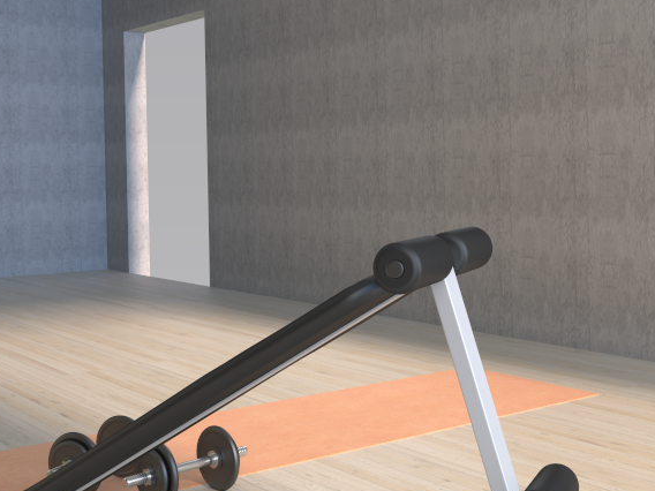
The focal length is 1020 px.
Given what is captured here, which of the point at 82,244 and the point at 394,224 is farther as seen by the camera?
the point at 82,244

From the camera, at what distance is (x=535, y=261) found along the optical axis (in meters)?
4.96

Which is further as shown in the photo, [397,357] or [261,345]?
[397,357]

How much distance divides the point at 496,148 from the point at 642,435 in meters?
2.19

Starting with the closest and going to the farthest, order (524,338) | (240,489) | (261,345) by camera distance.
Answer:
(261,345), (240,489), (524,338)

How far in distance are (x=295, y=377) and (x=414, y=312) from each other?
1592 millimetres

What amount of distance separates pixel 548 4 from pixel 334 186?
1.99m

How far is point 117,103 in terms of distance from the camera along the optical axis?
8906 mm

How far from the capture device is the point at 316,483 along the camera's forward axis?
285 cm

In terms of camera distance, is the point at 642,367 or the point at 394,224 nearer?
the point at 642,367

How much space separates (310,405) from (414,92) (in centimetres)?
240

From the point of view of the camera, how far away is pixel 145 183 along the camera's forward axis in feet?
29.3

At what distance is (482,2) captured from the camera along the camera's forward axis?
203 inches

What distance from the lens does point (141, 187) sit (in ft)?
29.2

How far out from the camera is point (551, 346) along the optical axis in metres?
4.86

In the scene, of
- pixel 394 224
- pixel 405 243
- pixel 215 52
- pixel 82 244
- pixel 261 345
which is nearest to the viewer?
pixel 405 243

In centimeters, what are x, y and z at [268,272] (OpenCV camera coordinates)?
(-40, 18, 701)

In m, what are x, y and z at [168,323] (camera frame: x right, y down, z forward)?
(-0.90, 0.44, 5.90)

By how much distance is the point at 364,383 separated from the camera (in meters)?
4.14

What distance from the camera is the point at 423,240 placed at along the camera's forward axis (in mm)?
1674

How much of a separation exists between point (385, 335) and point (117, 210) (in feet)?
14.4

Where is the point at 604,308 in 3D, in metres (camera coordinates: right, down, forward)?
(1.26, 0.29, 4.62)

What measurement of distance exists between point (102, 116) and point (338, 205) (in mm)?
3626
